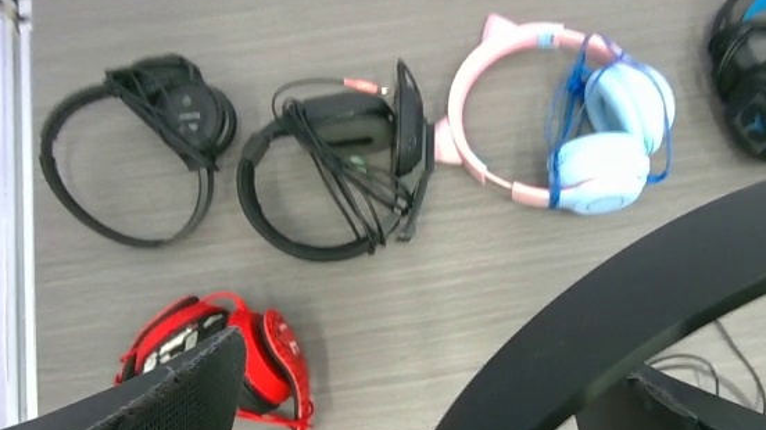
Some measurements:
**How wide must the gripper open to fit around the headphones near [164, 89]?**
17.2 cm.

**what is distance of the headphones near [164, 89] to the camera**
48.4 cm.

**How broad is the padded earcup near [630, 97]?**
8.3 cm.

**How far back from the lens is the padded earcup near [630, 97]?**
47.2 cm.

